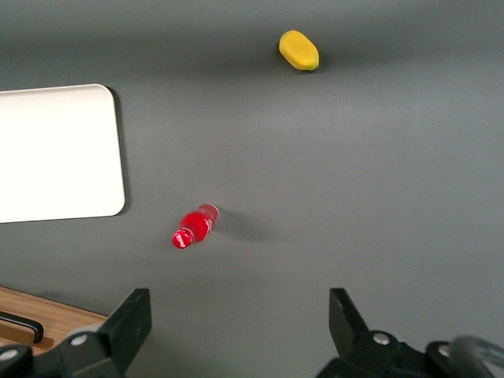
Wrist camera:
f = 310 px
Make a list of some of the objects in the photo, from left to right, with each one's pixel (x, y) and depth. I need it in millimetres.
1. red soda bottle: [196, 225], 493 mm
2. yellow lemon: [297, 49], 538 mm

